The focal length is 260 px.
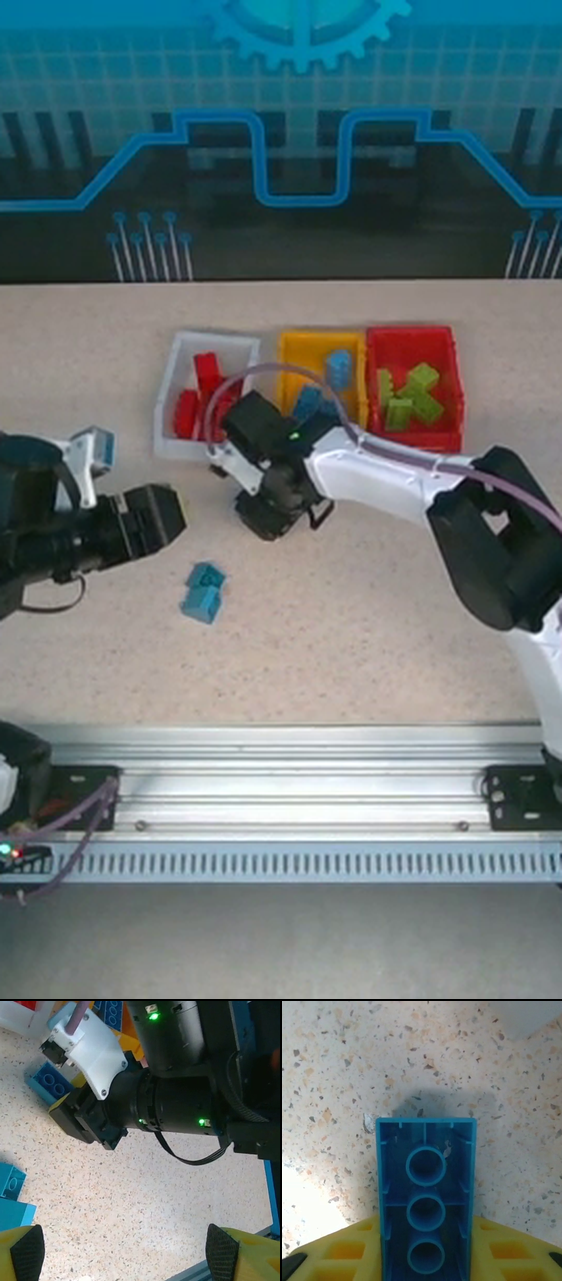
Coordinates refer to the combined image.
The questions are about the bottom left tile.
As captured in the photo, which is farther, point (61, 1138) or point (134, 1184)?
point (134, 1184)

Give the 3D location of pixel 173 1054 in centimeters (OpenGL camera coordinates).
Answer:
(2.2, 5.7, -17.4)

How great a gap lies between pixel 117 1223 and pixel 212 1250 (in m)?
0.290

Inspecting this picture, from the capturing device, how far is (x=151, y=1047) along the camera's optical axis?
17.6cm

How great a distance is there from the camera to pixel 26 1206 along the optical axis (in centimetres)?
23.6

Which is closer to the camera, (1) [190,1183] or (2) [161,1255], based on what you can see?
(2) [161,1255]

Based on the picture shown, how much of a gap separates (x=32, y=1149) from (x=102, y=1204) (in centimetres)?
11.9

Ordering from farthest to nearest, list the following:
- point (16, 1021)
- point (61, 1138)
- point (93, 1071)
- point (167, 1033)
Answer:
1. point (61, 1138)
2. point (16, 1021)
3. point (93, 1071)
4. point (167, 1033)

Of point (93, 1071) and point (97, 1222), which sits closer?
point (93, 1071)

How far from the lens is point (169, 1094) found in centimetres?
20.9

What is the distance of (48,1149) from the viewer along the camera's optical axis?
309 mm

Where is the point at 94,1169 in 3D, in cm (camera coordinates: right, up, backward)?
(-6.2, -3.9, -35.1)

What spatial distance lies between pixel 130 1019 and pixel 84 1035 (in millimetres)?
220

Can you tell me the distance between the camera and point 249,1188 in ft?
2.149

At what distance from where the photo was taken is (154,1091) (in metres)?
0.219

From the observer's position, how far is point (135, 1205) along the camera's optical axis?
391mm

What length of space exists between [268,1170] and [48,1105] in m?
0.665

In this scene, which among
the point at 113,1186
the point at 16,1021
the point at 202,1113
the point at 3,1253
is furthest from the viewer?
the point at 113,1186

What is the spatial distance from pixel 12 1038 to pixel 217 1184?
17.85 inches

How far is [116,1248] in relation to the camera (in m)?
0.355

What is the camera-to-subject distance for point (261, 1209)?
0.680 m

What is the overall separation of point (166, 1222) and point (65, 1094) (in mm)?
260

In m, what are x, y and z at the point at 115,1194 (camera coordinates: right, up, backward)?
(-0.035, -0.075, -0.368)
